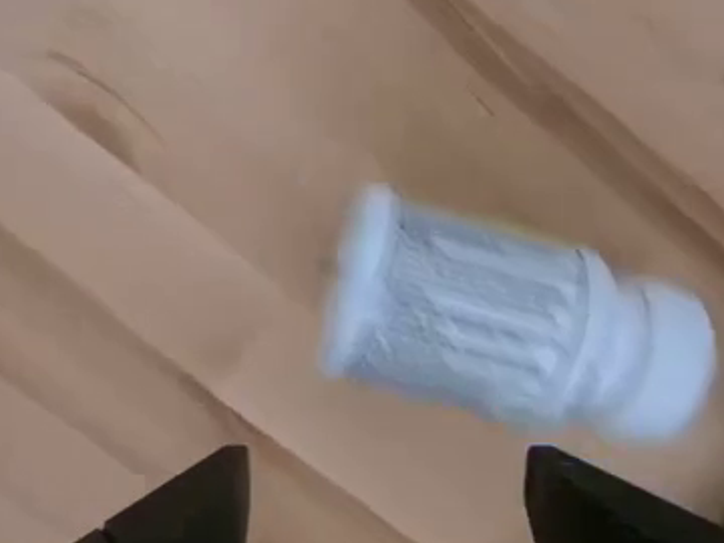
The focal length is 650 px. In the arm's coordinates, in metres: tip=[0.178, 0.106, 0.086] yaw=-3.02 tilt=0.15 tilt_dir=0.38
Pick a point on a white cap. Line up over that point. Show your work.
White cap: at (662, 403)
Going straight down, the gripper lands at: (407, 357)
Offset right in the picture ≈ 0.064 m
Offset up in the picture ≈ -0.013 m
Picture right, in the arm's axes = (cos(yaw), sin(yaw)) = (cos(-3.02), sin(-3.02)) = (-0.993, -0.121)
Picture up, in the arm's axes = (-sin(yaw), cos(yaw)) = (0.121, -0.993)
Move = offset right × picture right + offset up × picture up = 0.064 × (-0.993, -0.121) + (-0.013) × (0.121, -0.993) = (-0.065, 0.005) m
Target = tip + move = (0.178, 0.106) + (-0.065, 0.005) = (0.113, 0.111) m
Length of the move = √((-0.065)² + 0.005²) = 0.065 m
Already lined up (within 0.02 m)? 0.065 ≥ 0.02, so no
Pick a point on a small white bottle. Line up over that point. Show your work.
Small white bottle: at (487, 320)
Going straight down, the gripper lands at: (407, 357)
Offset right in the picture ≈ 0.018 m
Offset up in the picture ≈ 0.009 m
Picture right, in the arm's axes = (cos(yaw), sin(yaw)) = (cos(-3.02), sin(-3.02)) = (-0.993, -0.121)
Picture up, in the arm's axes = (-sin(yaw), cos(yaw)) = (0.121, -0.993)
Move = offset right × picture right + offset up × picture up = 0.018 × (-0.993, -0.121) + 0.009 × (0.121, -0.993) = (-0.017, -0.011) m
Target = tip + move = (0.178, 0.106) + (-0.017, -0.011) = (0.161, 0.095) m
Length of the move = √((-0.017)² + (-0.011)²) = 0.02025 m
Already lined up (within 0.02 m)? 0.02025 ≥ 0.02, so no
